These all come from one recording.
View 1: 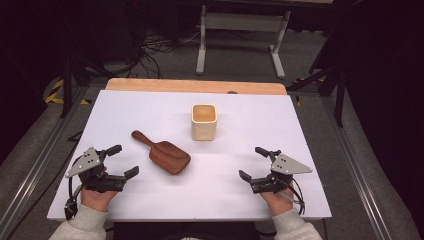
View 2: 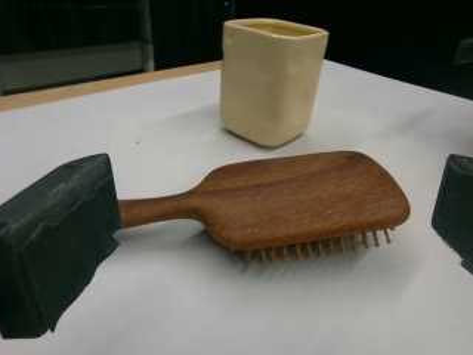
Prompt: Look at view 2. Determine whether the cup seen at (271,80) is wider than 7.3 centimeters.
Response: Yes.

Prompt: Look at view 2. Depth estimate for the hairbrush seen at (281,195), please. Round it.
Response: I'd say 19 centimeters.

